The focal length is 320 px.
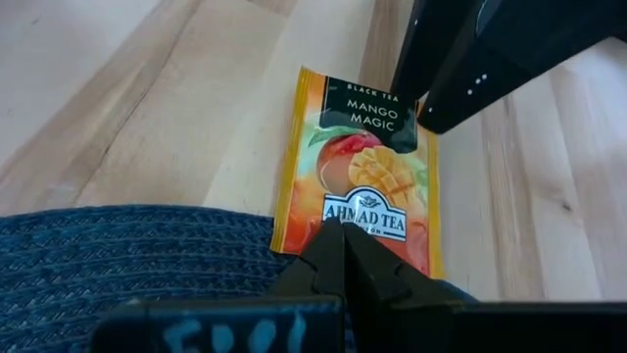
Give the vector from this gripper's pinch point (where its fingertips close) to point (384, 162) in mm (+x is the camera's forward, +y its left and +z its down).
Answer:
(4, -14, -25)

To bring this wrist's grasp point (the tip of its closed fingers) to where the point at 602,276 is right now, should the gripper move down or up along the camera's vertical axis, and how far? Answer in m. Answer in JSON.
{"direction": "down", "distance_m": 0.021}

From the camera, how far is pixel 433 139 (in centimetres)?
12.5

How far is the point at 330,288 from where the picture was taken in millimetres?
63

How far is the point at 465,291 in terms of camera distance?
0.360ft

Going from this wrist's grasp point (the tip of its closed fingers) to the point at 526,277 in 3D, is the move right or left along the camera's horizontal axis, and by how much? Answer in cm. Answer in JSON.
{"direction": "right", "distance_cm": 7.0}

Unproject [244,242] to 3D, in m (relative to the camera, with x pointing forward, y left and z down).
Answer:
(0.092, 0.021, 0.018)

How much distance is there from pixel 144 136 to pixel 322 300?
8.9cm

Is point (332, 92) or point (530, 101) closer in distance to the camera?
point (332, 92)

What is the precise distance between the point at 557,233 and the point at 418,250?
7.4 centimetres

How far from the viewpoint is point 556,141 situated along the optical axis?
161 mm

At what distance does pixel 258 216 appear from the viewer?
0.318 feet

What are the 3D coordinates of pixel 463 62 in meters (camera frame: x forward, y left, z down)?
(0.098, -0.046, -0.036)

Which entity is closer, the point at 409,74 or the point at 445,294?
the point at 445,294

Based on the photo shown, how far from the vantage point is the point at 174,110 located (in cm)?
10.8

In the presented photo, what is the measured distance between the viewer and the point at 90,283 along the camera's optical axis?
0.079 metres

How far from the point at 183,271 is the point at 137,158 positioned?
3.9cm

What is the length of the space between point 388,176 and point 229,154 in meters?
0.055

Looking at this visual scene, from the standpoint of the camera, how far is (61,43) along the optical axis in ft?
0.349

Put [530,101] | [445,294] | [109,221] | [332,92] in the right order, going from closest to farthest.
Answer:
1. [445,294]
2. [109,221]
3. [332,92]
4. [530,101]

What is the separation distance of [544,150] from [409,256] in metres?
0.104

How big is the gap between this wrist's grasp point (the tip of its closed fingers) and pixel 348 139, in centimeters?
3.4

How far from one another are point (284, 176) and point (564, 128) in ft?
0.521

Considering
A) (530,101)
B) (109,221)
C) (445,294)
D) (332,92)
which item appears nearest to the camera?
(445,294)

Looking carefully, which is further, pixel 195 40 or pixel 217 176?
pixel 195 40

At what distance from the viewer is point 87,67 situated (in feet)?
0.346

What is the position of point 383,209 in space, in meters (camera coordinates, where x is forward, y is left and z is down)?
(0.107, -0.023, 0.010)
